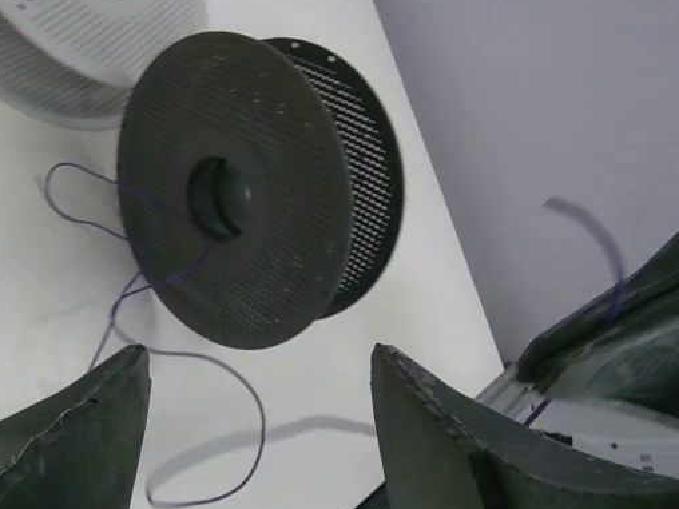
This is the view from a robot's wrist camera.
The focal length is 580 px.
[request] Which way should the end effector shift to line up with the white spool near (55, 27), left or right?
[reply] left
[request] How far are the fingers' ends from the dark grey perforated spool near (259, 150)?
[reply] 21.2 cm
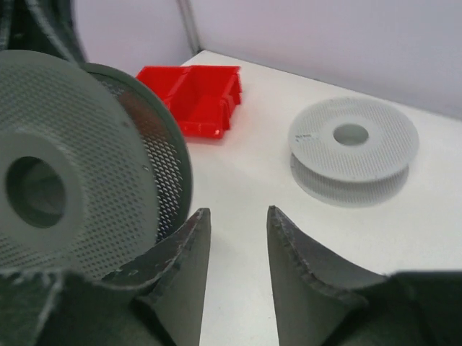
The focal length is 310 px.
[request] Which way should the end effector shift to line up with the light grey plastic spool near (354, 136), left or right?
[reply] right
